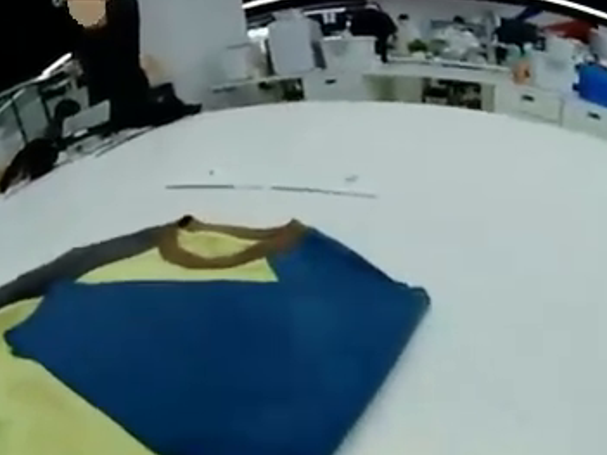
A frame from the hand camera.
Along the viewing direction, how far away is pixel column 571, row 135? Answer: approx. 0.623 m
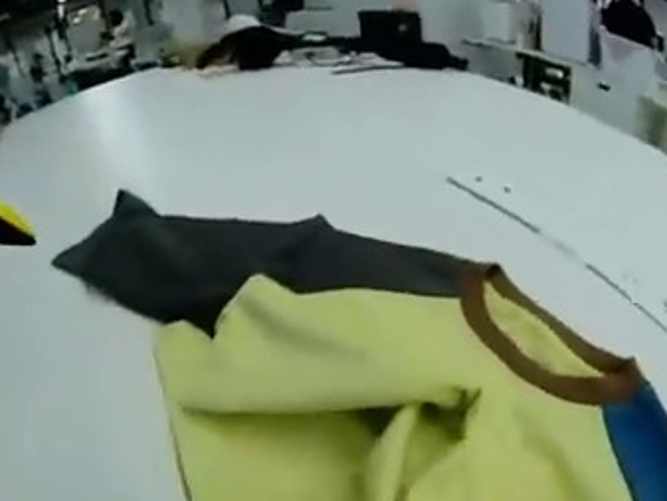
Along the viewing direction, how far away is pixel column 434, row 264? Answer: approx. 0.304 m
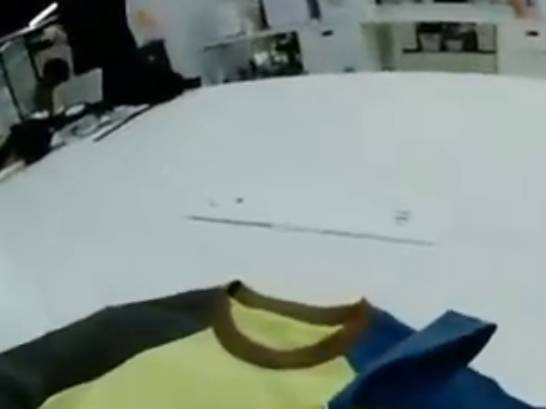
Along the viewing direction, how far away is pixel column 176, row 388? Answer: approx. 0.258 m
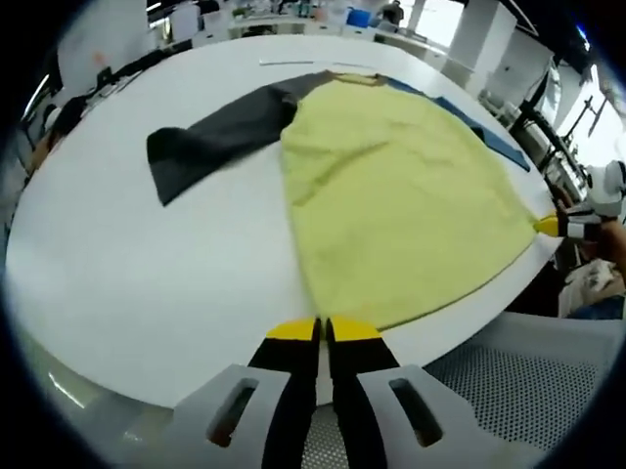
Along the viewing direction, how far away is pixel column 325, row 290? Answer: approx. 0.135 m
